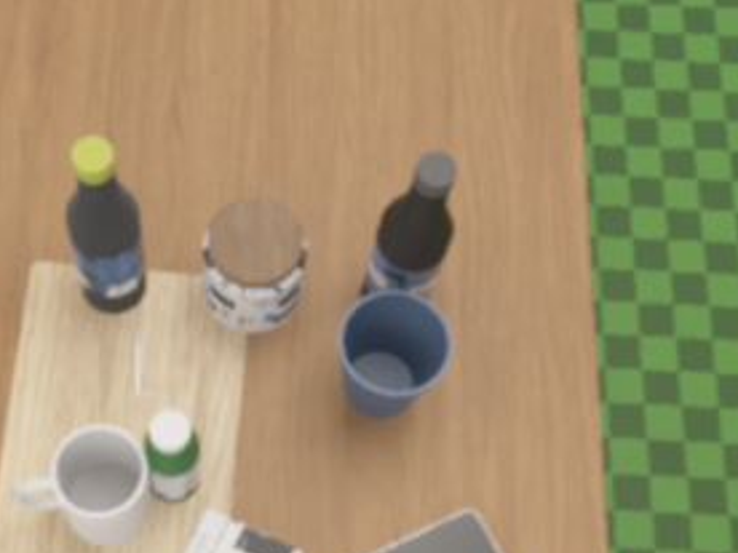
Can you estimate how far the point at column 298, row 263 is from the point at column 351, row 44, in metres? About 0.309 m apart.
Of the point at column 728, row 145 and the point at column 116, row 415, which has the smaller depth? The point at column 116, row 415 is in front.
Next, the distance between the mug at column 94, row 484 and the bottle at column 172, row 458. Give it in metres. Looks like 0.130 m.
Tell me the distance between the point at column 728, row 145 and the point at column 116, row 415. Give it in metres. About 1.217 m, straight-line.
